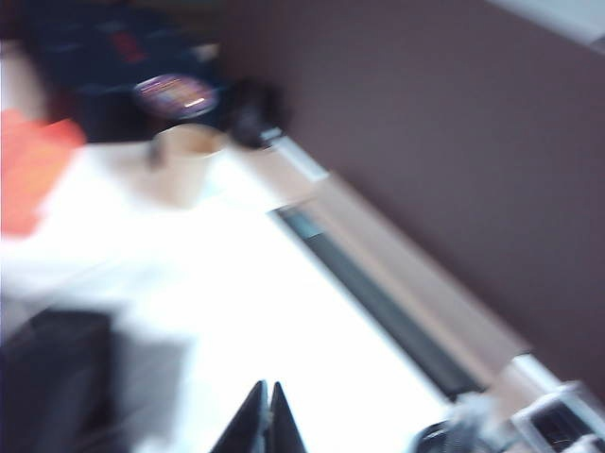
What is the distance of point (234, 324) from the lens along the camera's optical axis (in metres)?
0.47

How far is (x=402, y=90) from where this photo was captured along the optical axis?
0.57 m

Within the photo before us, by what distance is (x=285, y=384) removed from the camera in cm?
42.7

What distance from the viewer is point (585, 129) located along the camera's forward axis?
0.43 metres

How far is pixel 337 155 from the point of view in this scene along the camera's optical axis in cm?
68.3

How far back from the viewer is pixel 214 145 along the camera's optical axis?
0.56 meters

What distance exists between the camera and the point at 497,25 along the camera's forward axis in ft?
1.53

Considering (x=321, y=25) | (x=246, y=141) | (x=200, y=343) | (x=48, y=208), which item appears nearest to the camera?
(x=200, y=343)

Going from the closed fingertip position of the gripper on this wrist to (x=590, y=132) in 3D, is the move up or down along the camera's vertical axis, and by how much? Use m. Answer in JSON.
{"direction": "up", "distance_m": 0.128}

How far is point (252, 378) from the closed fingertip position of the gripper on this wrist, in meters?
0.35

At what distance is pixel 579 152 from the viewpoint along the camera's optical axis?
436 millimetres

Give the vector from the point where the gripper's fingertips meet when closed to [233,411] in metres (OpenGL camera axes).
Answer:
(-0.059, -0.132, -0.294)

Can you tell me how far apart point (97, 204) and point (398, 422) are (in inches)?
17.18

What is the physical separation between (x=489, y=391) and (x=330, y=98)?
1.503 feet

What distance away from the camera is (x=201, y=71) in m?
0.74

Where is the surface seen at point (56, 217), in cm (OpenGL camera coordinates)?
(-29.7, 0.9, -51.0)

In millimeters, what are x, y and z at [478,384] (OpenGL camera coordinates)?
(197, -184, -498)

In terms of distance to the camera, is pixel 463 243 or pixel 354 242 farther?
pixel 354 242

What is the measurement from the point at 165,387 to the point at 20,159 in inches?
14.65

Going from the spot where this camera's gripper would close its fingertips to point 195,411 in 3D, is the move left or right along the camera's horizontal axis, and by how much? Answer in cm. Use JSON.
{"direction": "left", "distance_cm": 9.0}

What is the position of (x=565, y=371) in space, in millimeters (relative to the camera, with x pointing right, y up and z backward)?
(298, -169, -498)

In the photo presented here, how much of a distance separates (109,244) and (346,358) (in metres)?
0.30

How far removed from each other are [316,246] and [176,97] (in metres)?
0.28

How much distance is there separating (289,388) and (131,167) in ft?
1.30

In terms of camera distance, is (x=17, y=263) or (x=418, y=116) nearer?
(x=17, y=263)

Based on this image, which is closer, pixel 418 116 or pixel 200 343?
pixel 200 343

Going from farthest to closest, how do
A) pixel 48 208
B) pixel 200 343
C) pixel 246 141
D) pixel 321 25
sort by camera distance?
pixel 246 141
pixel 321 25
pixel 48 208
pixel 200 343
